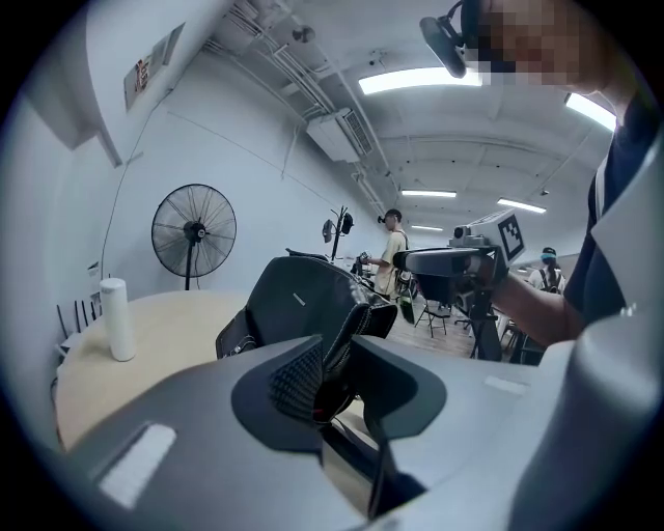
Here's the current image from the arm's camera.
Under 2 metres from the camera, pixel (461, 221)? no
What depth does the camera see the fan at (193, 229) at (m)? roughly 1.00 metres
